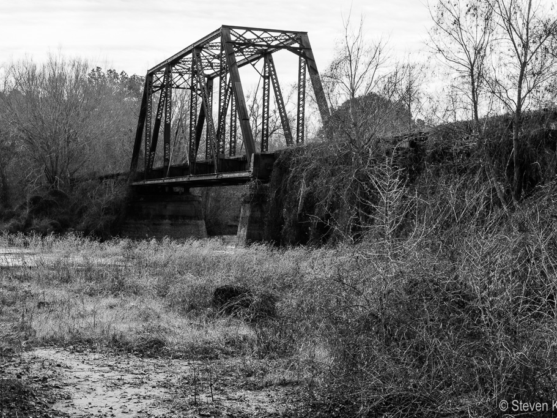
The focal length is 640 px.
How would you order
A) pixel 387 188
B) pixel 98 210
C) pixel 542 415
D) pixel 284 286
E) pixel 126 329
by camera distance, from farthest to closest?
pixel 98 210
pixel 284 286
pixel 126 329
pixel 387 188
pixel 542 415

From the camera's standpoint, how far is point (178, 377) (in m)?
8.29

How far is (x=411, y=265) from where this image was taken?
6.55 m

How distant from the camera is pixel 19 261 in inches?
754

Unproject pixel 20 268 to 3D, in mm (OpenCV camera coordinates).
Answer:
(-7044, 1636, 17502)

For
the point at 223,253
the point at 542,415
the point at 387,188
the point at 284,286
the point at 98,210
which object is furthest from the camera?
the point at 98,210

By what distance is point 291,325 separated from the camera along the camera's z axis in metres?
9.53

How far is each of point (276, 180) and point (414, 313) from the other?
15.9 meters

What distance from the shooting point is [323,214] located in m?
18.2

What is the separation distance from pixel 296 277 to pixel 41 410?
693 cm

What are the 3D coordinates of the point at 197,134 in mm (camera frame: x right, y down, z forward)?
(-3954, -3598, 31006)

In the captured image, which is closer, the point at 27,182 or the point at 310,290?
the point at 310,290

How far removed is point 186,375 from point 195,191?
39115 millimetres

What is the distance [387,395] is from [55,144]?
122ft

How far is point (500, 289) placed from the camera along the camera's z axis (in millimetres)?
6321

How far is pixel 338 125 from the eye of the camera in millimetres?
19062

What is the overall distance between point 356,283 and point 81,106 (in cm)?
3656

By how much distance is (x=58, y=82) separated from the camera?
4091cm

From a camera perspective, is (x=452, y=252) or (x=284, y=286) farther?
(x=284, y=286)

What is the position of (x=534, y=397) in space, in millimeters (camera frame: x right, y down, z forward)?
(2458, 1811, 6066)

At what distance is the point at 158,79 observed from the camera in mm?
36894

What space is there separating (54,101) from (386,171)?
120 feet

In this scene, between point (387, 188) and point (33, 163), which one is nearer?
point (387, 188)
